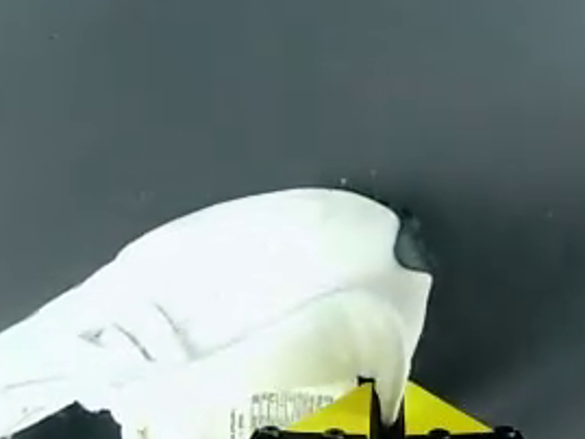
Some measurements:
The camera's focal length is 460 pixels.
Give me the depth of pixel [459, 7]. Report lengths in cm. 20.0
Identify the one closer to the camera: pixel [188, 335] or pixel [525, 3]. pixel [188, 335]
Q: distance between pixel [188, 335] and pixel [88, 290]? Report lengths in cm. 4.7
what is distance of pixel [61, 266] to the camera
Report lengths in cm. 19.2
